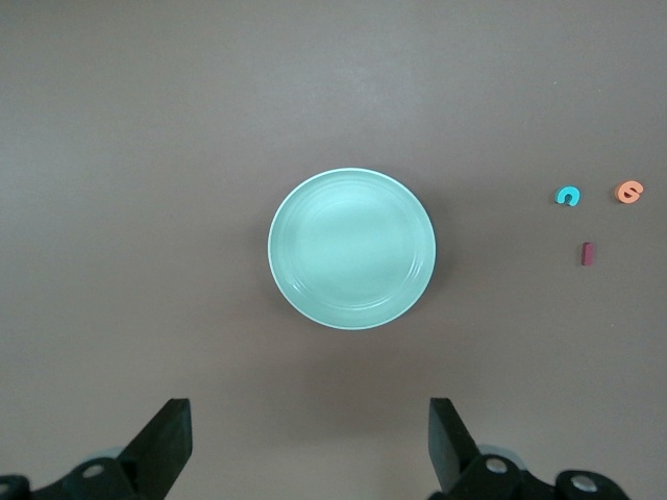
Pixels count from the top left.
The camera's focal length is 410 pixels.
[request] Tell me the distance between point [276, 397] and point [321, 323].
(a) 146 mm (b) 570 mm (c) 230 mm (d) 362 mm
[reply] a
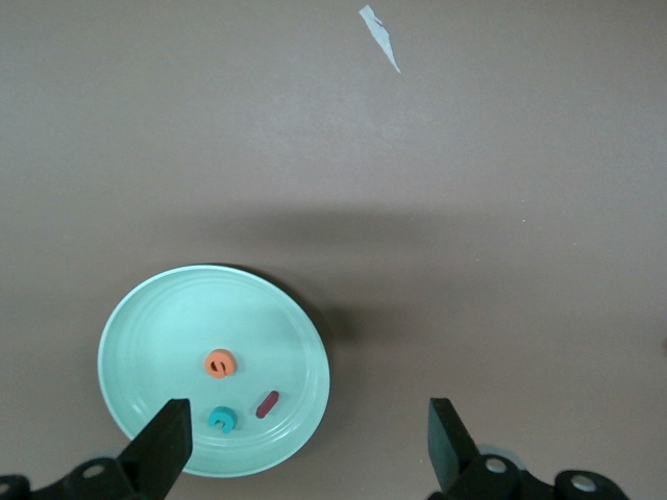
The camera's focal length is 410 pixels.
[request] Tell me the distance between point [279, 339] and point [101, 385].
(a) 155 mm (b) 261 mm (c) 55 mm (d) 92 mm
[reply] a
